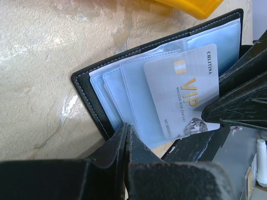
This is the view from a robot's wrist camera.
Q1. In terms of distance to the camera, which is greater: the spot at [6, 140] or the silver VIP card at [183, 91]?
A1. the silver VIP card at [183, 91]

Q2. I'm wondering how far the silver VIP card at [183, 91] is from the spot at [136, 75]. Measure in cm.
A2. ~4.1 centimetres

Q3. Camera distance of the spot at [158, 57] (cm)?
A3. ~12.7 centimetres

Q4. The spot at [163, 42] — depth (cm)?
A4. ~12.8 centimetres

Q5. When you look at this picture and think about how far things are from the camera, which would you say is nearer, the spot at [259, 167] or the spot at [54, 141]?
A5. the spot at [54, 141]

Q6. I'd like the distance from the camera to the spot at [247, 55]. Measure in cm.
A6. ~13.2 centimetres

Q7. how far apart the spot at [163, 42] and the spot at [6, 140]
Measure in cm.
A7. ~12.5 centimetres

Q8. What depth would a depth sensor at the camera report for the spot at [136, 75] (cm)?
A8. ~12.9 centimetres

